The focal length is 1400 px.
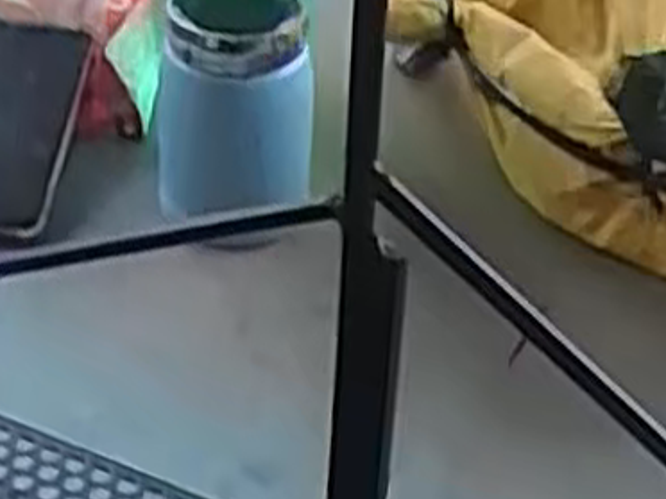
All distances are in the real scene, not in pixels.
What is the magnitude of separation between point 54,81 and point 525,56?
0.272 m

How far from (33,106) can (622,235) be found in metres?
0.344

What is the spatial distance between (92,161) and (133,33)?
85 mm

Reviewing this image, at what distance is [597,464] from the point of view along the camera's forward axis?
2.165 ft

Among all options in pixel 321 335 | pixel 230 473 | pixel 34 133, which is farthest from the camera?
pixel 34 133

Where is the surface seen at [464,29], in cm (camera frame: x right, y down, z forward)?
(7.7, -12.9, 82.2)

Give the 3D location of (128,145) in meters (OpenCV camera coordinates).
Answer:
(-0.120, -0.061, 0.831)

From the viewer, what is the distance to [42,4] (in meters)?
0.853

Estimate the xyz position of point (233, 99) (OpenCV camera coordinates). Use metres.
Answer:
(-0.051, -0.077, 0.720)

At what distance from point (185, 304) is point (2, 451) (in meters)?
0.213

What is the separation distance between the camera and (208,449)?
671 millimetres

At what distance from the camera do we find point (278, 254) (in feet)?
2.538

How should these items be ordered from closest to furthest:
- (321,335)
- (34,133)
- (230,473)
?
(230,473) → (321,335) → (34,133)

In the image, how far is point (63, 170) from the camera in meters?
0.813

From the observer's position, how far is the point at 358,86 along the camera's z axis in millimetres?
407

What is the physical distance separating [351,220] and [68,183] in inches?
16.49

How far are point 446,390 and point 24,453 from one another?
0.772 feet

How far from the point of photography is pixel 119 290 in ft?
2.475

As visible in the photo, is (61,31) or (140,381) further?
(61,31)

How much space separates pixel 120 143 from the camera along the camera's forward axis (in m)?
0.832

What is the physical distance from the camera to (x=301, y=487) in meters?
0.649

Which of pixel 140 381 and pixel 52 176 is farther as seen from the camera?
pixel 52 176
